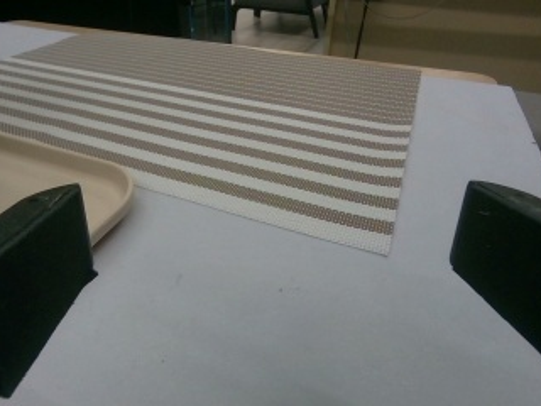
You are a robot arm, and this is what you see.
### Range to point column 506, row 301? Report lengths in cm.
The depth is 7.8 centimeters.

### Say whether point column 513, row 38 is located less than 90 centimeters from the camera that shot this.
No

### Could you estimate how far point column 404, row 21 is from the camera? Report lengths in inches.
The depth is 53.9 inches.

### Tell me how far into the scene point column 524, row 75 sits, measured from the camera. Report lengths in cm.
Point column 524, row 75 sits about 141.2 centimeters away.

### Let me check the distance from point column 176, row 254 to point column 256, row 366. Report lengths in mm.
Approximately 70 millimeters.

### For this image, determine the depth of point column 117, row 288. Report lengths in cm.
Around 16.3 centimeters.

